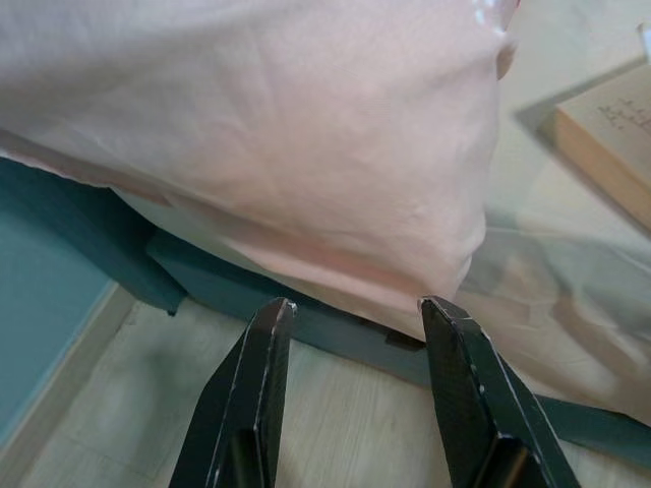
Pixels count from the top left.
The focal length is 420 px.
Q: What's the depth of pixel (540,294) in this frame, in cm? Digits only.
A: 23.4
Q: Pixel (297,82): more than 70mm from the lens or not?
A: yes
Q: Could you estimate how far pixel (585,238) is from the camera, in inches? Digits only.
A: 8.4
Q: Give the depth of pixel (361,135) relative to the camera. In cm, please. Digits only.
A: 16.2
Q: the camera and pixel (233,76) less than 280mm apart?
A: yes
